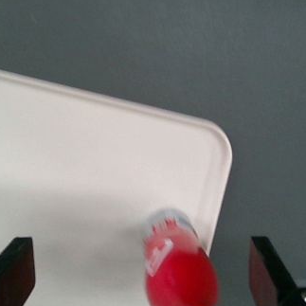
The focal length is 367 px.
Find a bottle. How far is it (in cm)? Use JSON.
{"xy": [180, 274], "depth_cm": 22.7}
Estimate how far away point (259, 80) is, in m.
0.355
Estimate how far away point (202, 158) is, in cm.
35.4
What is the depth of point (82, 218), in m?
0.347
